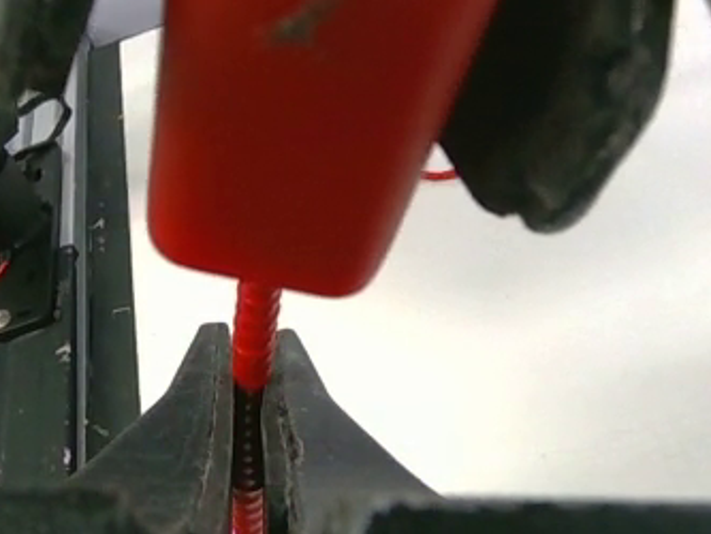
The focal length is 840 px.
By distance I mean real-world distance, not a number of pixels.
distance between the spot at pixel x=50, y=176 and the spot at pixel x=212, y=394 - 56.3 cm
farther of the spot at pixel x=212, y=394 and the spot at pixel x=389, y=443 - the spot at pixel x=389, y=443
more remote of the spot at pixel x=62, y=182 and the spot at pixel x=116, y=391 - the spot at pixel x=62, y=182
